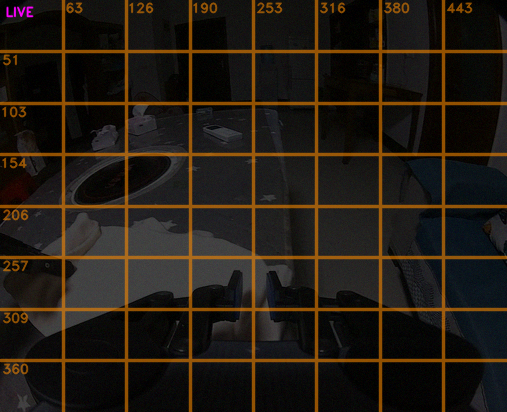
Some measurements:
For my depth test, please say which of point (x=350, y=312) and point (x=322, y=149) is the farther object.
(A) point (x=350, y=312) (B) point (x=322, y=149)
(B)
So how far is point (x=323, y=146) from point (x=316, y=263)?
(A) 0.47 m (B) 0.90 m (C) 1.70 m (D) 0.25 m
(C)
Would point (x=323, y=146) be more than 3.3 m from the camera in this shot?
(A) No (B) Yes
(A)
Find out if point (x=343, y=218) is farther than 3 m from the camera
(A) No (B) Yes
(A)
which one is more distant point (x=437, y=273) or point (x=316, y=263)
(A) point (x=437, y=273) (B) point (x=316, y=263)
(B)
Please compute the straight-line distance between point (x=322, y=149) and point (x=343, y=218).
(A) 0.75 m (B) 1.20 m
(B)
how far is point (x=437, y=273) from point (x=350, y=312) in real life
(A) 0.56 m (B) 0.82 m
(B)
